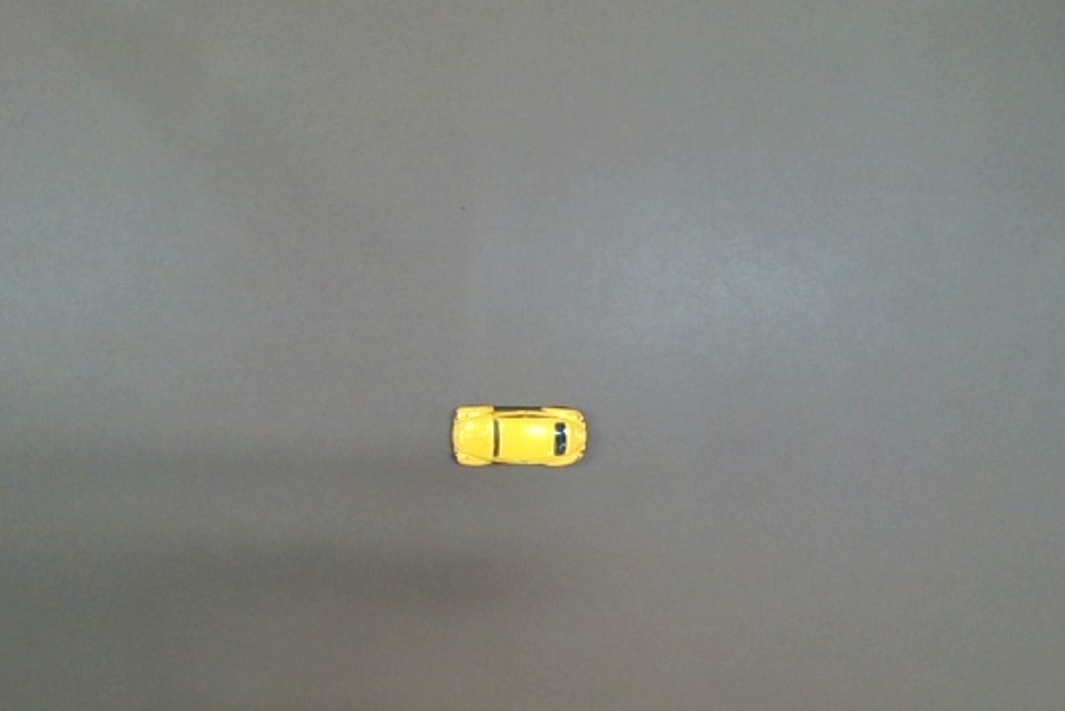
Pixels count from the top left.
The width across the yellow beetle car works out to 43 millimetres.
